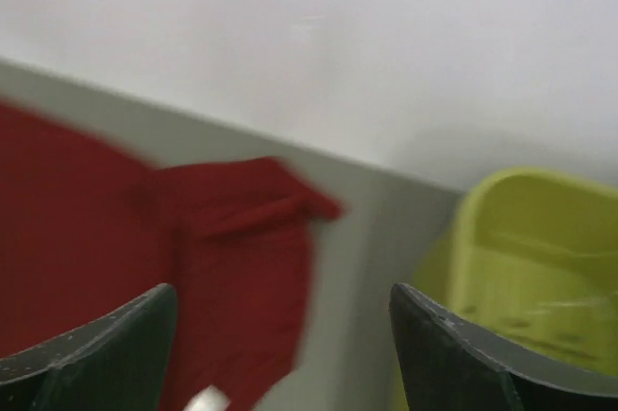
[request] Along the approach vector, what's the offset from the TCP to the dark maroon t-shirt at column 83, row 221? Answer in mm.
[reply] 219 millimetres
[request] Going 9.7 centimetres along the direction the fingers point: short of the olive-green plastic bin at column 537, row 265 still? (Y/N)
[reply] Y
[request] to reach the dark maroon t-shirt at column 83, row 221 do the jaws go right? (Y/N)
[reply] N
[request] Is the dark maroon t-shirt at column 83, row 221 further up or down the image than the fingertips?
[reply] up
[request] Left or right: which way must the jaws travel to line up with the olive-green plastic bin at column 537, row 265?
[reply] right
